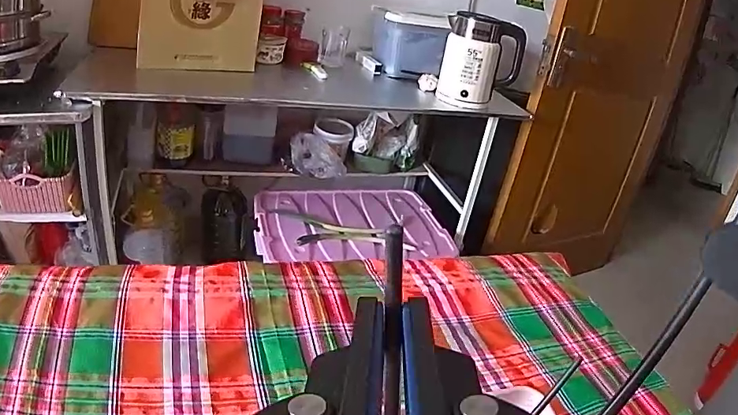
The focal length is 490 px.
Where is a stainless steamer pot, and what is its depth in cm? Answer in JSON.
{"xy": [1, 13], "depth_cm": 80.3}
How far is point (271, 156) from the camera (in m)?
1.442
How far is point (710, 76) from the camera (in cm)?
308.1
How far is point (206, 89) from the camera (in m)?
1.017
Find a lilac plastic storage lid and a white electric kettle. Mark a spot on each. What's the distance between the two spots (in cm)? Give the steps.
Lilac plastic storage lid: at (351, 222), depth: about 138.5 cm
White electric kettle: at (477, 60), depth: about 118.5 cm
Gap in the image plane: about 53.6 cm
Depth gap = 138.5 - 118.5 = 20.0 cm
Distance = sqrt(gap in the image plane^2 + depth gap^2) = sqrt(53.6^2 + 20.0^2) = 57.2 cm
